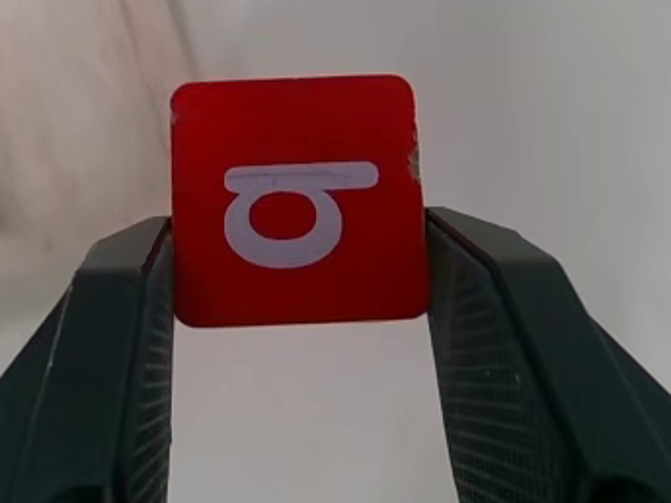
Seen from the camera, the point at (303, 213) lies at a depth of 97 millimeters.
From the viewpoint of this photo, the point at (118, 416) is 63 millimeters away.
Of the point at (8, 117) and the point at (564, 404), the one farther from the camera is the point at (8, 117).
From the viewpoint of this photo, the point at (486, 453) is 80 millimeters away.
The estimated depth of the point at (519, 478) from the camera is 72 millimeters.
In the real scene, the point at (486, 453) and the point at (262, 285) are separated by 32 millimeters, point to point.
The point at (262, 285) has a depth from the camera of 96 millimeters.
